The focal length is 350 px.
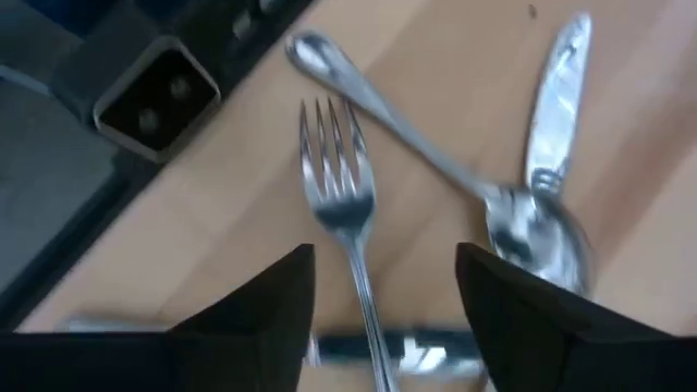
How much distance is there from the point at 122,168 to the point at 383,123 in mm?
122

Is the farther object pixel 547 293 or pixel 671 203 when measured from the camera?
pixel 671 203

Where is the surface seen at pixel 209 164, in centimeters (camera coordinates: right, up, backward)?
(-6.5, 1.5, -16.4)

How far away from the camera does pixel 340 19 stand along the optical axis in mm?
175

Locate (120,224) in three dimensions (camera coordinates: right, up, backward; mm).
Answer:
(-105, -12, -160)

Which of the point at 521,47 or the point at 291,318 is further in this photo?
the point at 521,47

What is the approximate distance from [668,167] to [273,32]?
19.3 centimetres

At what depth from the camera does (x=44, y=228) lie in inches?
6.68

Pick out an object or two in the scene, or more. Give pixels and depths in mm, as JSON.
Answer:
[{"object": "spoon", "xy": [523, 222], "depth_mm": 151}, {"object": "fork", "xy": [343, 207], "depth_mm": 157}, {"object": "knife", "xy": [558, 93], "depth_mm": 161}]

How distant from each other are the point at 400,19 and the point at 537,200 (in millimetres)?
108

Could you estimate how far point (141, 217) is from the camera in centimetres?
16.0

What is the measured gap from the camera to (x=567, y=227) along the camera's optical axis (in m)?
0.150

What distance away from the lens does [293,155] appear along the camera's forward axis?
163 mm

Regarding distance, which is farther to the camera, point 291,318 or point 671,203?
point 671,203

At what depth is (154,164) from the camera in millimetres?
161

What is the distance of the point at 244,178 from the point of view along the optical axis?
0.162m

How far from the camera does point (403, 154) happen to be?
16.1 cm

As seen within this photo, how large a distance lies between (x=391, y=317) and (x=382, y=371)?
0.85 inches
